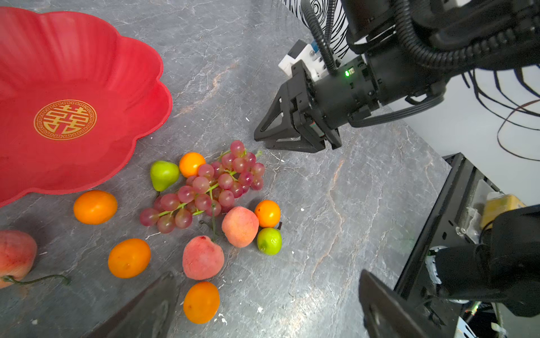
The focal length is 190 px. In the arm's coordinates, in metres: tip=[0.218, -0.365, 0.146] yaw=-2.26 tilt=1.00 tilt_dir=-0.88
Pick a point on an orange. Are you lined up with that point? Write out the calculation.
Orange: pixel (130, 255)
Where the gripper would land if lowered straight down: (231, 282)
Offset right in the picture ≈ -0.098 m
Offset up in the picture ≈ 0.022 m
Picture right, in the arm's axes = (cos(yaw), sin(yaw)) = (cos(-2.26), sin(-2.26)) = (-0.636, -0.772)
Picture up, in the arm's axes = (-sin(yaw), cos(yaw)) = (0.772, -0.636)
Move = offset right × picture right + offset up × picture up = -0.098 × (-0.636, -0.772) + 0.022 × (0.772, -0.636) = (0.079, 0.062) m
Target = tip + move = (0.218, -0.365) + (0.079, 0.062) = (0.297, -0.303) m
Length of the move = √(0.079² + 0.062²) = 0.100 m
Lined up (within 0.02 m)? 0.100 ≥ 0.02, so no
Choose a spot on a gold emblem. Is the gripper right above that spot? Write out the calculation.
Gold emblem: pixel (64, 120)
Where the gripper would land if lowered straight down: (231, 282)
Offset right in the picture ≈ -0.220 m
Offset up in the picture ≈ 0.167 m
Picture right, in the arm's axes = (cos(yaw), sin(yaw)) = (cos(-2.26), sin(-2.26)) = (-0.636, -0.772)
Picture up, in the arm's axes = (-sin(yaw), cos(yaw)) = (0.772, -0.636)
Move = offset right × picture right + offset up × picture up = -0.220 × (-0.636, -0.772) + 0.167 × (0.772, -0.636) = (0.269, 0.064) m
Target = tip + move = (0.218, -0.365) + (0.269, 0.064) = (0.487, -0.301) m
Length of the move = √(0.269² + 0.064²) = 0.277 m
Lined up (within 0.02 m)? 0.277 ≥ 0.02, so no
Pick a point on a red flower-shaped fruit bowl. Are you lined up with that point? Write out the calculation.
Red flower-shaped fruit bowl: pixel (85, 97)
Where the gripper would land if lowered straight down: (231, 282)
Offset right in the picture ≈ -0.214 m
Offset up in the picture ≈ 0.205 m
Picture right, in the arm's axes = (cos(yaw), sin(yaw)) = (cos(-2.26), sin(-2.26)) = (-0.636, -0.772)
Picture up, in the arm's axes = (-sin(yaw), cos(yaw)) = (0.772, -0.636)
Move = offset right × picture right + offset up × picture up = -0.214 × (-0.636, -0.772) + 0.205 × (0.772, -0.636) = (0.294, 0.035) m
Target = tip + move = (0.218, -0.365) + (0.294, 0.035) = (0.512, -0.330) m
Length of the move = √(0.294² + 0.035²) = 0.296 m
Lined up (within 0.02 m)? 0.296 ≥ 0.02, so no
